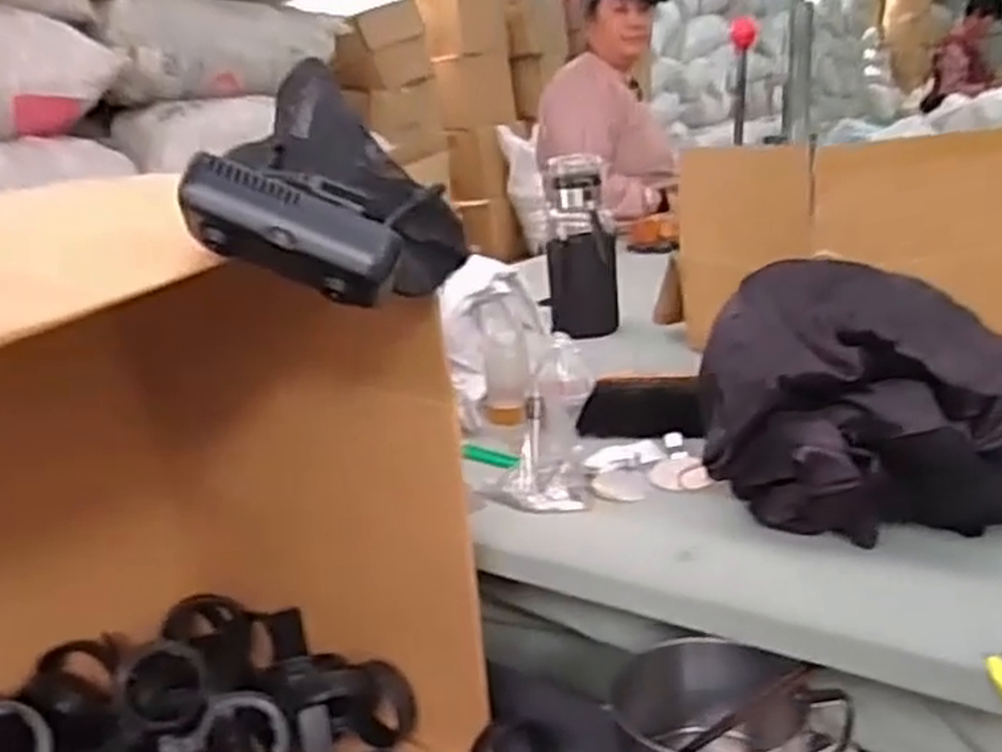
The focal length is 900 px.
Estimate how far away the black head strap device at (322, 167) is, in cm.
48.3
